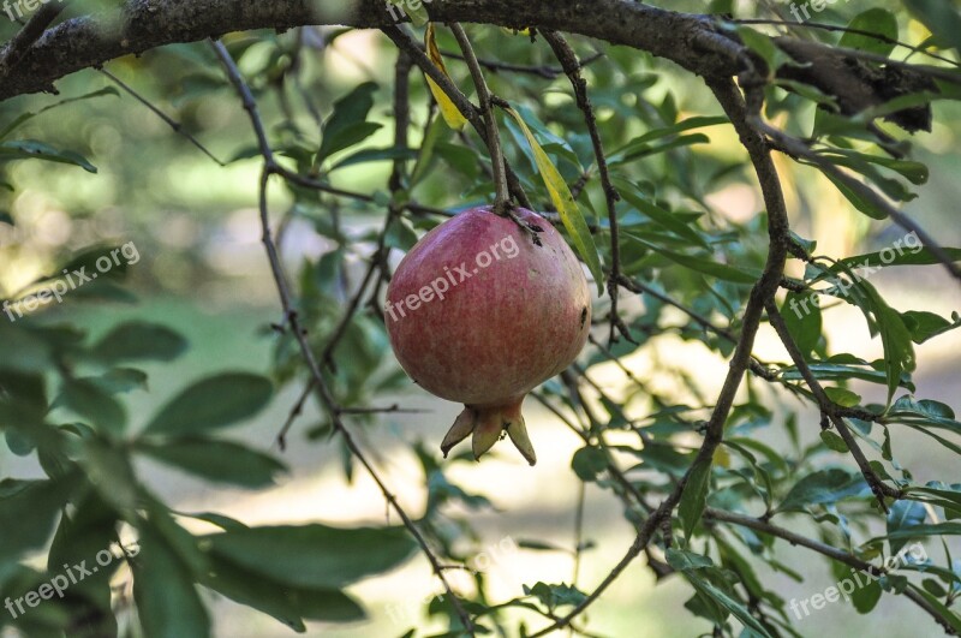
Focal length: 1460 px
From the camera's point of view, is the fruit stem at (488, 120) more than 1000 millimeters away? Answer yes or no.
No
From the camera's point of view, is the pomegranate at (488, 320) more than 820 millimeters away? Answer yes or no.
No
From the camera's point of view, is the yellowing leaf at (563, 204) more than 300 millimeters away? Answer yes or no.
Yes
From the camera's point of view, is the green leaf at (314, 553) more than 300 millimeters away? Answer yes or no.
Yes
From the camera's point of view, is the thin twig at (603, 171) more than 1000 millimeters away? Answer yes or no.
No
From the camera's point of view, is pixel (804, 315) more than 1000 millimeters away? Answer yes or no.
No
